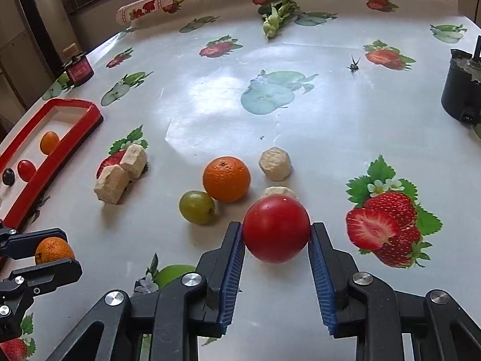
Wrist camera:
Say which is more distant from the camera: the red tomato at [276, 227] or the green fruit at [198, 208]. Return JSON.
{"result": "green fruit"}
How broad is the red tomato at [276, 227] (m)? A rough figure will do. Return JSON.
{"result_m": 0.03}
What's the camera's distance to the small orange fruit at [58, 246] (m)? A rough figure will do. Return JSON.
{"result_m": 0.13}
